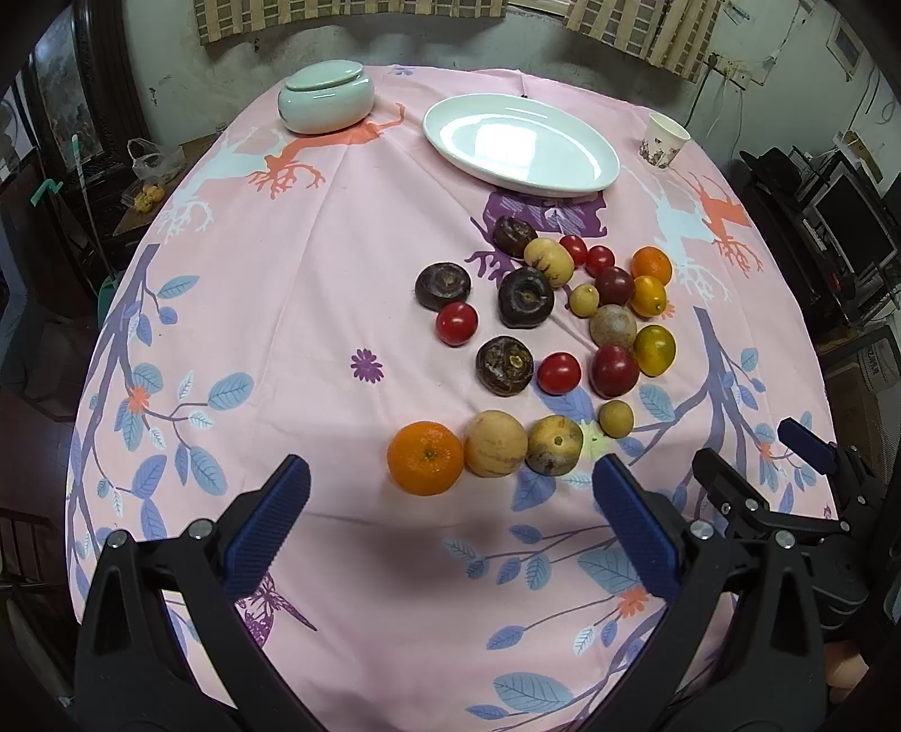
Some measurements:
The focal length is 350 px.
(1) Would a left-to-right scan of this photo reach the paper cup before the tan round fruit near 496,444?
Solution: No.
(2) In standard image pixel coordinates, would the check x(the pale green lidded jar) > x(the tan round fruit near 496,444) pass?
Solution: No.
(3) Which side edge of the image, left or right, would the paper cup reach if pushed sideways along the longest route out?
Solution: Left.
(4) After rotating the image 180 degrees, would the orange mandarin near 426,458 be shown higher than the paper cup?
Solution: Yes.
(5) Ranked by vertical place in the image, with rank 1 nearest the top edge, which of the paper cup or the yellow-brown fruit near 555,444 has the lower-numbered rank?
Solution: The paper cup.
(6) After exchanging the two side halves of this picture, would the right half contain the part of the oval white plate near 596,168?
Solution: No.
